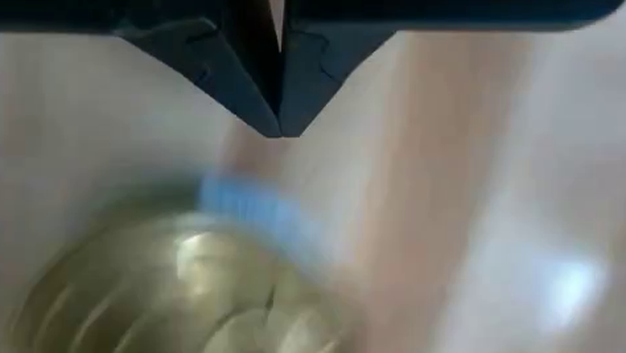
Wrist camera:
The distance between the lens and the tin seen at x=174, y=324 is 5 in.
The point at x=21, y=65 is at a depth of 4 in.
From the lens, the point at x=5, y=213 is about 5 in away.
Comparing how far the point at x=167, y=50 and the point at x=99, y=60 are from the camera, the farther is the point at x=99, y=60.
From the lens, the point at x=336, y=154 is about 5 in away.
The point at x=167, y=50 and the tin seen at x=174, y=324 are 4 in apart.
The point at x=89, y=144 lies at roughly 5 in from the camera.
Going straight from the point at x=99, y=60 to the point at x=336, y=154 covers 3 in.
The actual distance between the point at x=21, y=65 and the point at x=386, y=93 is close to 4 in.
